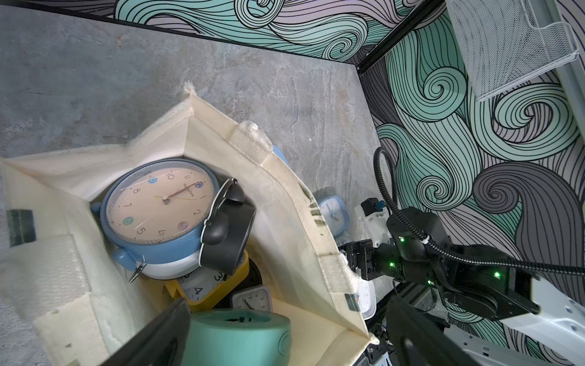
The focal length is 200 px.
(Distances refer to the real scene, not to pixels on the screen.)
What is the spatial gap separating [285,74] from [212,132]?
45.4 centimetres

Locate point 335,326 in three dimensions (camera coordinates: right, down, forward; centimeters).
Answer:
(5.5, 15.3, 24.1)

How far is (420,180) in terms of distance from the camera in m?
0.72

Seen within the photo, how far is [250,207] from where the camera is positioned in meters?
0.27

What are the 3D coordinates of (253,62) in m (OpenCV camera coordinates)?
(-0.091, -0.301, 0.529)

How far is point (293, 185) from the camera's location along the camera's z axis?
0.693ft

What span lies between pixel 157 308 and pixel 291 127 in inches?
17.49

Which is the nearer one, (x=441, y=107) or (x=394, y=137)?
(x=441, y=107)

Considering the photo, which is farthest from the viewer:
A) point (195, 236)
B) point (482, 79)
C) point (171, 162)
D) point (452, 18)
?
point (452, 18)

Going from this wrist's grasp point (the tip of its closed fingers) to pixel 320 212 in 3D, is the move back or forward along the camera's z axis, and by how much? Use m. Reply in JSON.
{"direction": "forward", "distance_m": 0.114}

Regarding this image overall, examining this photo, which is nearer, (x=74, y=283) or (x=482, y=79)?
(x=74, y=283)

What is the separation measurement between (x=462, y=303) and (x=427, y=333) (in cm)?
30.4

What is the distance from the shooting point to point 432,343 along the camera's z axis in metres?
0.07

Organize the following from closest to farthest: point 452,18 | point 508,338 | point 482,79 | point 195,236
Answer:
1. point 195,236
2. point 482,79
3. point 452,18
4. point 508,338

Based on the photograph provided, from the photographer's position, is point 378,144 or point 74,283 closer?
point 74,283

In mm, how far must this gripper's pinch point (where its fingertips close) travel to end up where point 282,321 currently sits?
177

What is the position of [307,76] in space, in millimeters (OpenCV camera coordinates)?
(57, -313, 619)

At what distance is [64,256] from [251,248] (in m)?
0.24

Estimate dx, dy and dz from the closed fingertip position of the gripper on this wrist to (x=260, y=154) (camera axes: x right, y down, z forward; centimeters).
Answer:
(-2.7, -7.9, 9.7)

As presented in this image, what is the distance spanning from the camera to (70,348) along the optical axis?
0.386 feet

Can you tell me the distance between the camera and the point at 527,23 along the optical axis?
16.80 inches

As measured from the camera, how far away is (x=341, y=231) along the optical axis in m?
0.53

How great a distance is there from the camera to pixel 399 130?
29.35 inches

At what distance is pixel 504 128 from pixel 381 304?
0.55 metres

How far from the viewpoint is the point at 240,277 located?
0.31 meters

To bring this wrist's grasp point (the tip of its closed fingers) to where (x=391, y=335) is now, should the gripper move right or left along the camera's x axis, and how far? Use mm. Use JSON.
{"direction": "right", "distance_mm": 45}

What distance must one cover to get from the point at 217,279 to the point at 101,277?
0.15 metres
